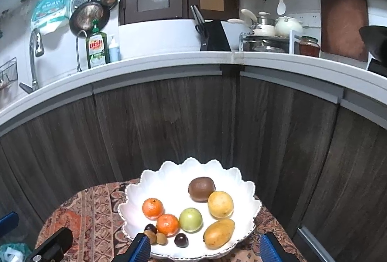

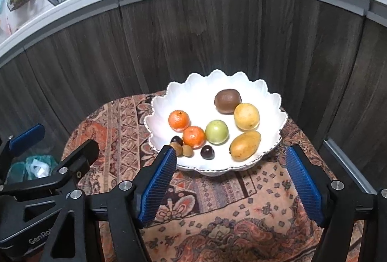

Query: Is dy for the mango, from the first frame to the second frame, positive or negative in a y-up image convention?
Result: positive
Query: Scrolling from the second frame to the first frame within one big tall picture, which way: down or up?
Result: up
